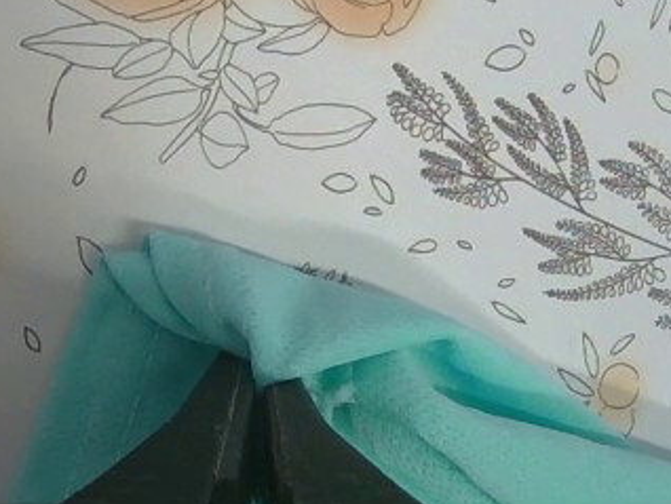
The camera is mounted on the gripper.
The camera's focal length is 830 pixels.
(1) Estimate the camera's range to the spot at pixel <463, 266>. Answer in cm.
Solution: 16.8 cm
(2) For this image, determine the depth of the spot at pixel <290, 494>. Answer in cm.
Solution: 8.2 cm
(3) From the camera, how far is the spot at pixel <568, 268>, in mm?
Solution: 177 mm
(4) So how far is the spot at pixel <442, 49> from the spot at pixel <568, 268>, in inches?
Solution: 2.1 in
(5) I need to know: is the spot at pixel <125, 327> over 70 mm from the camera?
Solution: Yes
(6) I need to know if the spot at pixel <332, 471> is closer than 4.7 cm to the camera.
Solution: No
